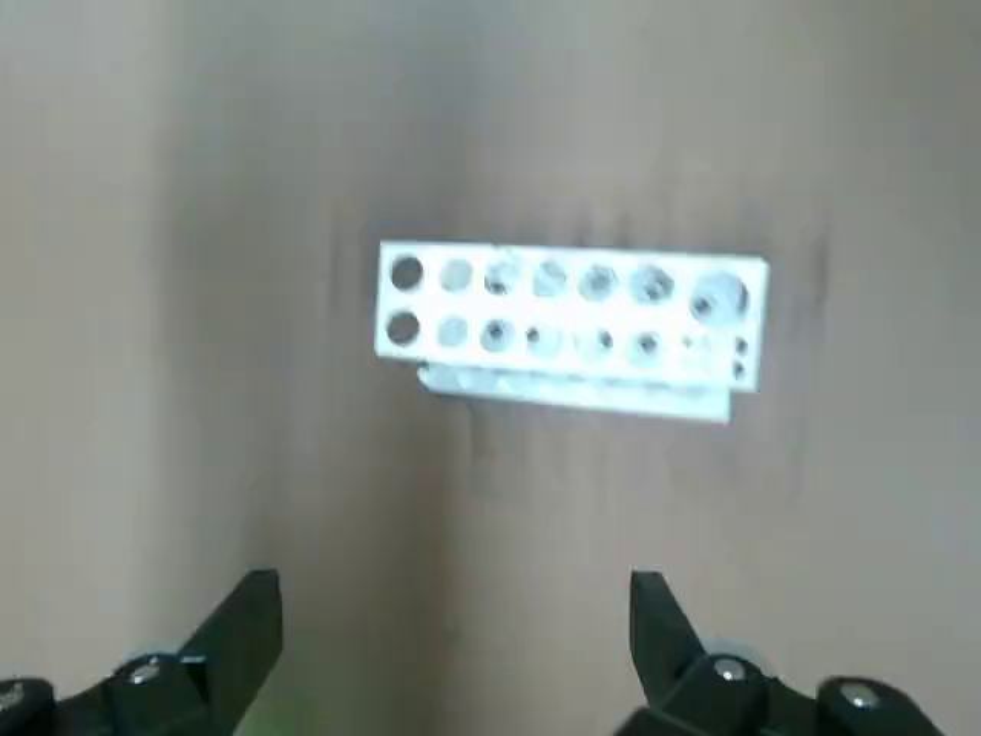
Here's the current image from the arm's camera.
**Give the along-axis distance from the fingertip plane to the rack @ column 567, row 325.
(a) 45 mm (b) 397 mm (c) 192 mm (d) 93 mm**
(c) 192 mm

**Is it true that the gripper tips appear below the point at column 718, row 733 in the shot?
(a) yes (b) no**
(b) no

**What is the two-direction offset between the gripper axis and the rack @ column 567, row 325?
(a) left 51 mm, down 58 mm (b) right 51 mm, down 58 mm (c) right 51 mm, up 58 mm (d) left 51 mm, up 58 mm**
(c) right 51 mm, up 58 mm

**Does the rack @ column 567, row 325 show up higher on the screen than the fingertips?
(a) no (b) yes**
(b) yes

